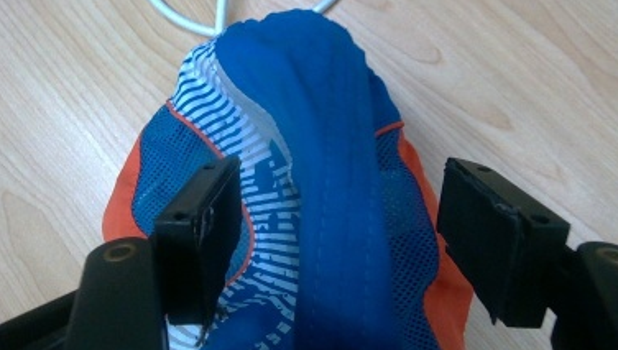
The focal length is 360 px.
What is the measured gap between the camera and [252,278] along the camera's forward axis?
134 mm

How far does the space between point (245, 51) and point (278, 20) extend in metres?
0.021

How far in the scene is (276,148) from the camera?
12.9 cm

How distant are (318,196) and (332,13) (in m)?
0.152

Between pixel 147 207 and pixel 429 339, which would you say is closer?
pixel 429 339

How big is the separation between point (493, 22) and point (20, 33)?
10.59 inches

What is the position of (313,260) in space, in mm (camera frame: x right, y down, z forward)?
(1, 18, 76)

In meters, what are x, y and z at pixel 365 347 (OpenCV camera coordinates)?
(0.011, 0.035, 0.073)

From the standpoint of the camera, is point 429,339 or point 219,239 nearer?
point 219,239

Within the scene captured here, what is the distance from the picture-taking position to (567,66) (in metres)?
0.190

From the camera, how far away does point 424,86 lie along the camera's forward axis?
0.190m

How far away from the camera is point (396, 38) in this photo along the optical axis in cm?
19.5

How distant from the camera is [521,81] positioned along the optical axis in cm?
18.9

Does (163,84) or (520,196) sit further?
(163,84)

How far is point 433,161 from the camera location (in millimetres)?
184

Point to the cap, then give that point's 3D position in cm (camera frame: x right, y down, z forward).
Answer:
[327,175], at (0.4, 0.0, 8.0)

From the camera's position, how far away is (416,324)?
0.411ft

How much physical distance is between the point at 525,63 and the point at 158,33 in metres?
0.203
